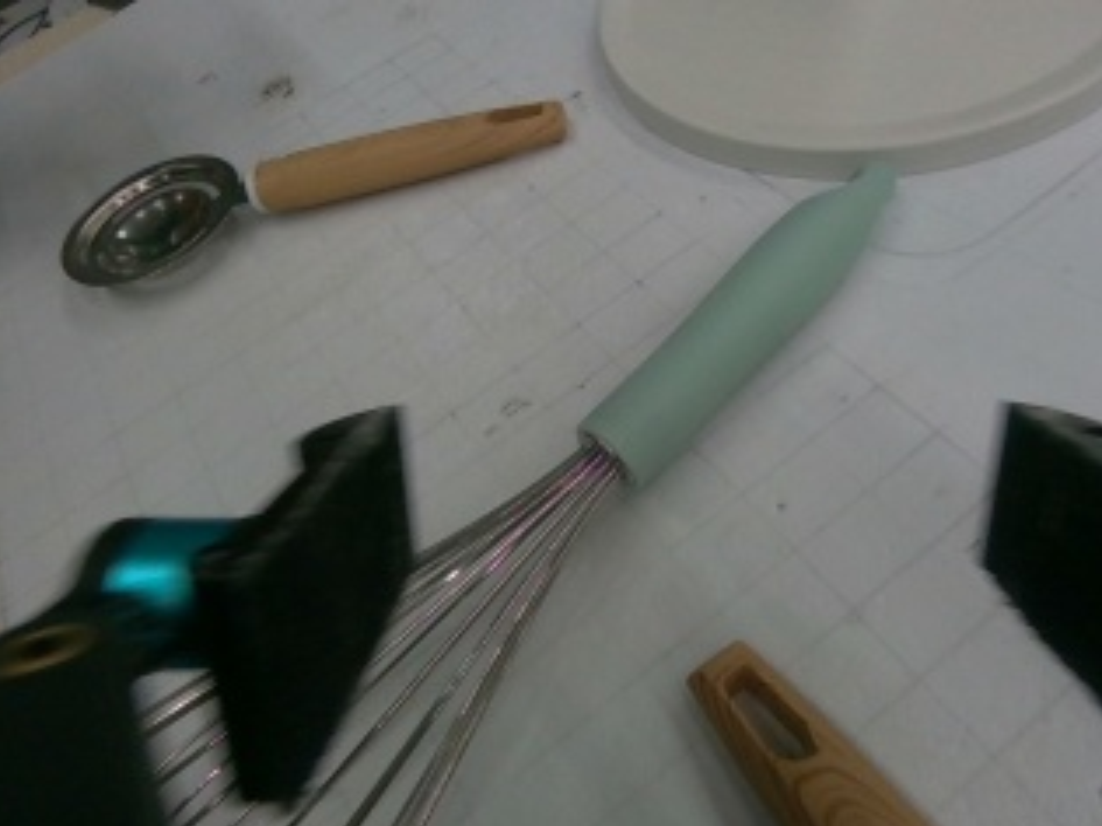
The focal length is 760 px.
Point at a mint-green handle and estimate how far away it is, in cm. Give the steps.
Pixel: (781, 281)
Opposite edges: (717, 283), (780, 344)
Apparent size = sqrt((780 - 717)^2 + (344 - 283)^2) = 88 px
True size ≈ 2.3 cm
Depth = focal length * true size / apparent size = 760 * 2.3 / 88 = 19.9 cm
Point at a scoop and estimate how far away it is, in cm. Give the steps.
Pixel: (169, 204)
Opposite edges: (66, 249), (481, 112)
Apparent size = sqrt((481 - 66)^2 + (249 - 112)^2) = 437 px
True size ≈ 17.2 cm
Depth = focal length * true size / apparent size = 760 * 17.2 / 437 = 29.9 cm
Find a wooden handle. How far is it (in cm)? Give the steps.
Pixel: (379, 162)
Opposite edges: (254, 191), (565, 119)
Apparent size = sqrt((565 - 254)^2 + (191 - 119)^2) = 319 px
True size ≈ 11.9 cm
Depth = focal length * true size / apparent size = 760 * 11.9 / 319 = 28.4 cm
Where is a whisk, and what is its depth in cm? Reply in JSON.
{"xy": [481, 579], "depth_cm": 19.1}
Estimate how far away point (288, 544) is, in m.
0.070
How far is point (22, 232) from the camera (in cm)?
33.9
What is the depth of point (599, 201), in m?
0.264
